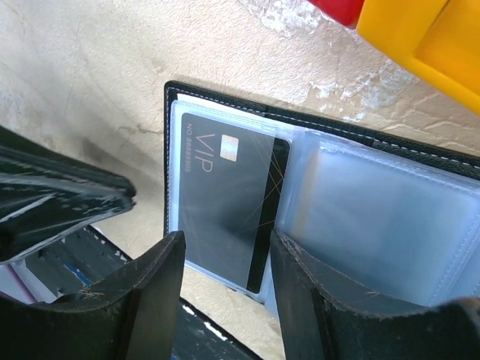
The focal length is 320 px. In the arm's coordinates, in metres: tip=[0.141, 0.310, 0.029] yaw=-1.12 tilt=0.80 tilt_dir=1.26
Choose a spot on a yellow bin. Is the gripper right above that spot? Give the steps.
Yellow bin: pixel (433, 37)
Where the gripper would land: (246, 226)
Gap right in the picture ≈ 0.071 m
Gap up in the picture ≈ 0.078 m
Picture right, in the arm's axes = (cos(yaw), sin(yaw)) = (cos(-1.12), sin(-1.12)) = (0.436, -0.900)
Picture up, in the arm's axes = (-sin(yaw), cos(yaw)) = (0.900, 0.436)
Move = gap right × picture right + gap up × picture up = 0.071 × (0.436, -0.900) + 0.078 × (0.900, 0.436) = (0.101, -0.030) m
Goal = tip + move = (0.141, 0.310) + (0.101, -0.030) = (0.242, 0.280) m
Distance to move = √(0.101² + (-0.030)²) = 0.105 m
Lined up (within 0.02 m)? 0.105 ≥ 0.02, so no
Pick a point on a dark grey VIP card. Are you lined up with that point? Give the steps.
Dark grey VIP card: pixel (232, 164)
Where the gripper would land: (246, 226)
Gap right in the picture ≈ -0.008 m
Gap up in the picture ≈ 0.032 m
Picture right, in the arm's axes = (cos(yaw), sin(yaw)) = (cos(-1.12), sin(-1.12)) = (0.436, -0.900)
Picture up, in the arm's axes = (-sin(yaw), cos(yaw)) = (0.900, 0.436)
Move = gap right × picture right + gap up × picture up = -0.008 × (0.436, -0.900) + 0.032 × (0.900, 0.436) = (0.025, 0.021) m
Goal = tip + move = (0.141, 0.310) + (0.025, 0.021) = (0.166, 0.331) m
Distance to move = √(0.025² + 0.021²) = 0.033 m
Lined up (within 0.02 m)? 0.033 ≥ 0.02, so no
